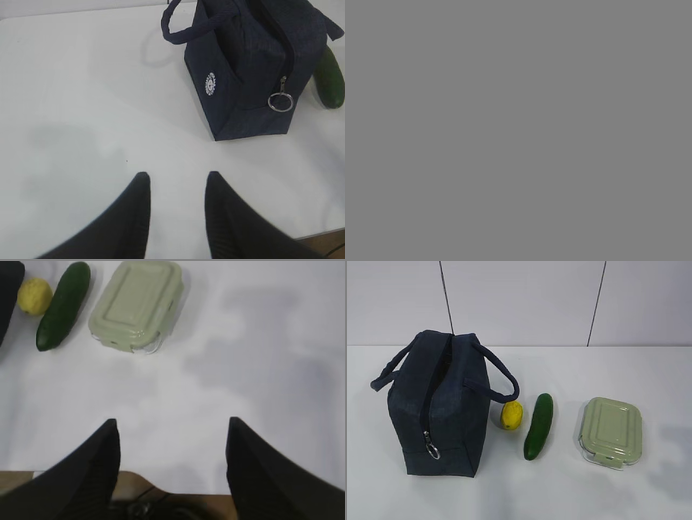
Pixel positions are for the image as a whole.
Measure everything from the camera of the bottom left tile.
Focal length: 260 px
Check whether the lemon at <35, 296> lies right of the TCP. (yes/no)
no
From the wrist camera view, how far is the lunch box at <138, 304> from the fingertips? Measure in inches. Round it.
about 11 inches
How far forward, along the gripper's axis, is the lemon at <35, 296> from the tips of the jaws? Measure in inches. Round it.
about 14 inches
